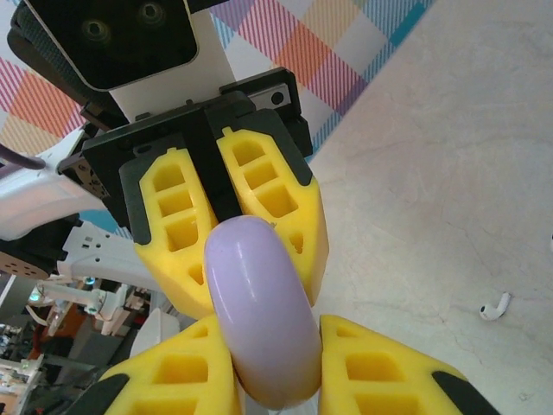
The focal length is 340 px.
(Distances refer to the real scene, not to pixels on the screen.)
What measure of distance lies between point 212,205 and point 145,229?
56mm

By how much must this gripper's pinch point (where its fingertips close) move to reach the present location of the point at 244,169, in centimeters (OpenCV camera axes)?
(-1.1, -4.9, 2.4)

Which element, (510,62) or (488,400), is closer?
(488,400)

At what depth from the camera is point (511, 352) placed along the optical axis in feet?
0.96

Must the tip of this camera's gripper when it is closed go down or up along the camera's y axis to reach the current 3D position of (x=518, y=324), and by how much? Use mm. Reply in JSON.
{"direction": "down", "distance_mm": 67}

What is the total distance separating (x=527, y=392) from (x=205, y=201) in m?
0.32

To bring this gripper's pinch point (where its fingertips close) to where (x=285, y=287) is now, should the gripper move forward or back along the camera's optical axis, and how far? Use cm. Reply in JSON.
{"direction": "back", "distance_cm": 2.1}

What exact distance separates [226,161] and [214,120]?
23 millimetres

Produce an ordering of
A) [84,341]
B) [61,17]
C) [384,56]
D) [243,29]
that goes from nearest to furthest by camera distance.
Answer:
[61,17] < [243,29] < [384,56] < [84,341]

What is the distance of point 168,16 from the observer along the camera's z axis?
0.11 meters

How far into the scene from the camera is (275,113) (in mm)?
130

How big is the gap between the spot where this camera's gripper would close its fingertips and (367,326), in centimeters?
36.8

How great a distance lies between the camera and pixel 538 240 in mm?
312

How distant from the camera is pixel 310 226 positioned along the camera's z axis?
10.3cm

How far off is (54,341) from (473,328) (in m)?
4.13

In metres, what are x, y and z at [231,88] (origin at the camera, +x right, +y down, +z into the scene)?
(-0.019, -0.054, 0.153)

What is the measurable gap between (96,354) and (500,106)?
401.7 cm

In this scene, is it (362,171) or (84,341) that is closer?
(362,171)

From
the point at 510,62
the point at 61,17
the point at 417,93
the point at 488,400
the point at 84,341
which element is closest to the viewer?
the point at 488,400

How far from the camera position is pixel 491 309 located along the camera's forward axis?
1.017 ft

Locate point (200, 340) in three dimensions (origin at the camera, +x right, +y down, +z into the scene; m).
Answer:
(-0.016, 0.030, 0.076)

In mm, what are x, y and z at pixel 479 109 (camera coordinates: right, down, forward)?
(262, -126, 425)

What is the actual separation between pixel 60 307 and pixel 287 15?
3.15m

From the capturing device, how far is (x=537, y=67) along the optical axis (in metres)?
0.39

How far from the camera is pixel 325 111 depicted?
741mm

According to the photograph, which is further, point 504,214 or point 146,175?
point 504,214

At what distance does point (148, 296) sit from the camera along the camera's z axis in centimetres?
135.0
